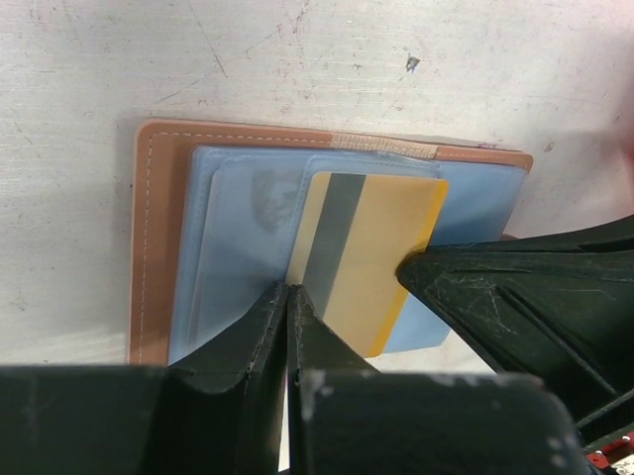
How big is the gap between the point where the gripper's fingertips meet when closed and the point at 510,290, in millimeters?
78

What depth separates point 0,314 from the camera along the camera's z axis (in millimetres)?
118

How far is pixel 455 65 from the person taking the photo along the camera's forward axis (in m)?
0.146

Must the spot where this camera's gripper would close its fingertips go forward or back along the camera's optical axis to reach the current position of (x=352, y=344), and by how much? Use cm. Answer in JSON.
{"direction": "forward", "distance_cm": 3.4}

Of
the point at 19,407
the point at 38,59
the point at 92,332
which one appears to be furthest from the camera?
the point at 92,332

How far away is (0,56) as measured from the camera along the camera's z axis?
0.088 metres

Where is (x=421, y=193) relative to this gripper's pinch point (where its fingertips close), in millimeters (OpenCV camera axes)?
(48, -34, 5)

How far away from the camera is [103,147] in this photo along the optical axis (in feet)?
0.353

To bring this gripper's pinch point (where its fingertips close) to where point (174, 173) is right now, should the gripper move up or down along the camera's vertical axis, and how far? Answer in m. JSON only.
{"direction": "up", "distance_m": 0.036}

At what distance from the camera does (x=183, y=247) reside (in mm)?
126

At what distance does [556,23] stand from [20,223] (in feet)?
0.609

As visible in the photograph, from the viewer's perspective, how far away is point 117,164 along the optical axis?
0.365 ft

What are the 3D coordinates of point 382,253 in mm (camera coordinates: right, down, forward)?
(24, 6, 162)

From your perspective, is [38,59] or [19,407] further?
[38,59]

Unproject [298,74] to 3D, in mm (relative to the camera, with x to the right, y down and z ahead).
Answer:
(-5, -46, 122)

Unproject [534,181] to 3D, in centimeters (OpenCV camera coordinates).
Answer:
(10.1, -2.6, 20.3)

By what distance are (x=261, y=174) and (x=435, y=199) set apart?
0.069 meters

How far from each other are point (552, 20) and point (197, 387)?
0.176 m

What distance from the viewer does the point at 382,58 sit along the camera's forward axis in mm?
132

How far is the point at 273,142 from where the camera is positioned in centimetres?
12.7

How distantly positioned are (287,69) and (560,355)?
0.432 ft

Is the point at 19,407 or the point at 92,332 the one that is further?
the point at 92,332

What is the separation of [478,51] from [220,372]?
13.5 cm

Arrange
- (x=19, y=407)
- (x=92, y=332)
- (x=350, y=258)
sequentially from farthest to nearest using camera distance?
(x=350, y=258) → (x=92, y=332) → (x=19, y=407)

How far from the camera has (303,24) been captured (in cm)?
11.5

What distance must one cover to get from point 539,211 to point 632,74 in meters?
0.070

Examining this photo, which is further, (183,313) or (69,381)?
(183,313)
